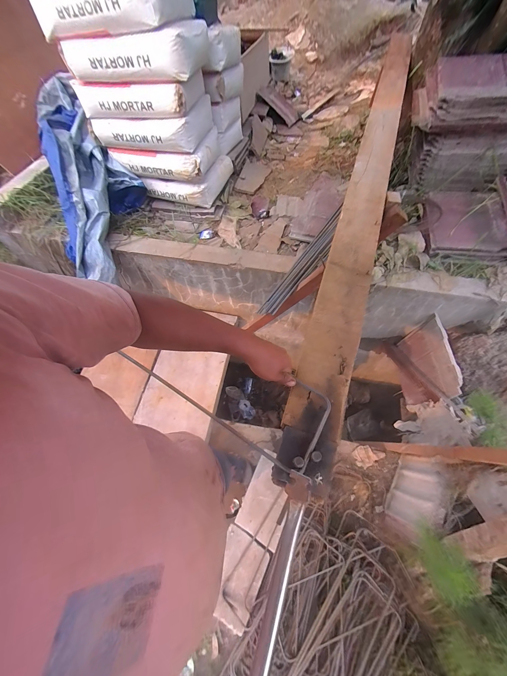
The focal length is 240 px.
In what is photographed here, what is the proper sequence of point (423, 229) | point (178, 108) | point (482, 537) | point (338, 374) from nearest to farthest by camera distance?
point (338, 374)
point (482, 537)
point (178, 108)
point (423, 229)

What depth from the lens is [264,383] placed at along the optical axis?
1.946 metres

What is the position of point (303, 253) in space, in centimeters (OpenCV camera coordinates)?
(24.9, -41.9, 121.0)

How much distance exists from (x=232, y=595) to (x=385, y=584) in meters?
0.555

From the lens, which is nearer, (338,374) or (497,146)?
(338,374)

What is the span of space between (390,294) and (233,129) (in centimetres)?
132.0

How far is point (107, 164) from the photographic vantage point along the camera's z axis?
120.8cm

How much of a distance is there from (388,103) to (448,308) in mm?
879

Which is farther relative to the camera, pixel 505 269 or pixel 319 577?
pixel 505 269

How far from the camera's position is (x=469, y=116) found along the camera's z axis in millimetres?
960

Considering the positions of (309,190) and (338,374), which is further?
(309,190)

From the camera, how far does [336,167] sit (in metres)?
1.504

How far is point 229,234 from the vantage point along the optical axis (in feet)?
4.373

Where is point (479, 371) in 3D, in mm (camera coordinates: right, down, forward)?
(933, 140, 1011)

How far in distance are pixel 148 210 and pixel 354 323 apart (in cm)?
141.3

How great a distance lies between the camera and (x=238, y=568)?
96.3 centimetres

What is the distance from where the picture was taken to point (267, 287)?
1.295m

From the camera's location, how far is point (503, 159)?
3.458 feet

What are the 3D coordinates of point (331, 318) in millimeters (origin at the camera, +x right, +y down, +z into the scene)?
(178, -45, 560)

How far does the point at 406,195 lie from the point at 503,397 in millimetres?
1021

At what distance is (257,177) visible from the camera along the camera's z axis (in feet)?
4.994

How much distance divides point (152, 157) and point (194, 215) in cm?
31.5

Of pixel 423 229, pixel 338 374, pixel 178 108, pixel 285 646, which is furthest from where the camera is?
pixel 423 229
